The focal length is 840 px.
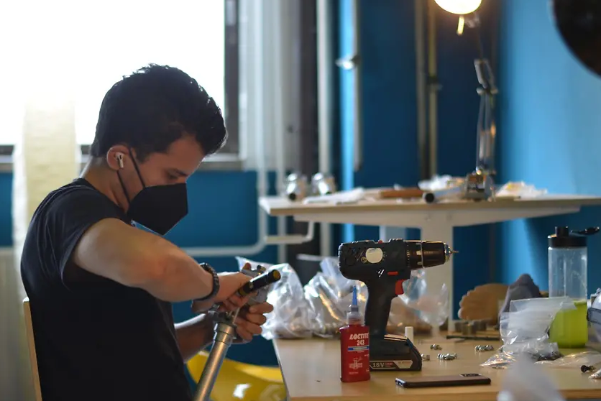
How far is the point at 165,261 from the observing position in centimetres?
144

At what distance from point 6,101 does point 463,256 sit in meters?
2.25

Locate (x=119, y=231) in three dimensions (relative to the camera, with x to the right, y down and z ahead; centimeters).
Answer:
(-30, 5, 141)

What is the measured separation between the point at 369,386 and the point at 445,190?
0.92 m

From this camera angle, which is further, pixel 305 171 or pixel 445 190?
pixel 305 171

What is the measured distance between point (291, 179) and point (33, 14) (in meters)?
1.41

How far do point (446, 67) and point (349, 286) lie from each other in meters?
1.61

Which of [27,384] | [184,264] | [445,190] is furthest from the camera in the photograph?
[27,384]

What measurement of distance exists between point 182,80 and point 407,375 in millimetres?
721

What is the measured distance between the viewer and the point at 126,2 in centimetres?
396

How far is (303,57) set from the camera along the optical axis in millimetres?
3945

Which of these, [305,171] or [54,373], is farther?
[305,171]

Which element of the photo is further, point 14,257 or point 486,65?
point 14,257

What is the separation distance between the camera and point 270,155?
4.02m

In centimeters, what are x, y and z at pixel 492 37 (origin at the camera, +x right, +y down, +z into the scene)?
(74, -63, 325)

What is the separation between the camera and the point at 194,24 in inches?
160

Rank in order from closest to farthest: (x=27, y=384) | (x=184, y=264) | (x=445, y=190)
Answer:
(x=184, y=264)
(x=445, y=190)
(x=27, y=384)

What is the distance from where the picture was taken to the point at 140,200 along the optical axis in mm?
1689

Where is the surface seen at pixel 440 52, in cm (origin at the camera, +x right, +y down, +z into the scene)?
(56, -60, 340)

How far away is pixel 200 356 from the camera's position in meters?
2.59

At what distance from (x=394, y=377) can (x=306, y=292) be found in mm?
553

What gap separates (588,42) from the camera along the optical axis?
106cm

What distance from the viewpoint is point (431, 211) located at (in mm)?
2264
